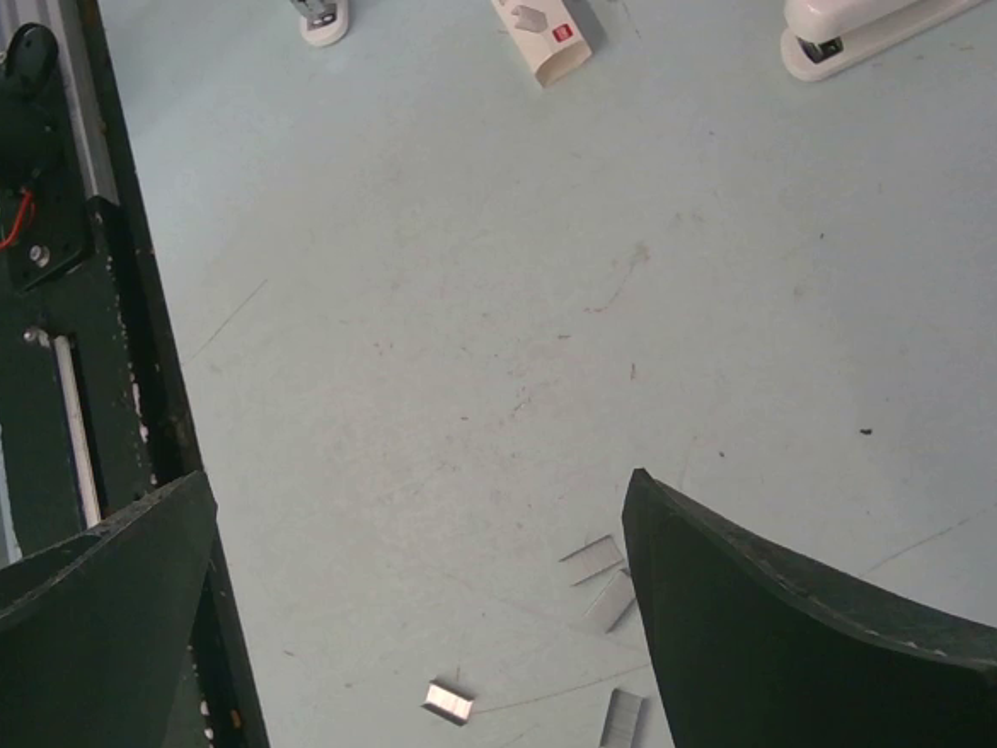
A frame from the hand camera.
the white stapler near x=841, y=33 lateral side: Right
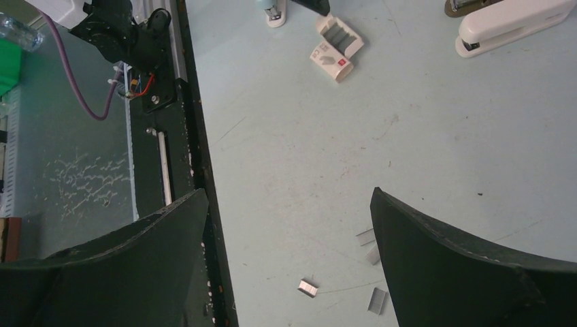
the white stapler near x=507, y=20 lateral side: Right
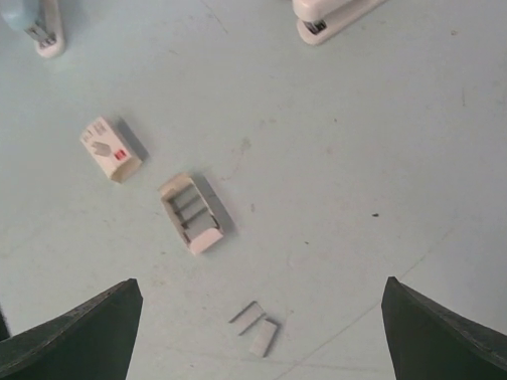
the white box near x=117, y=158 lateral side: Left
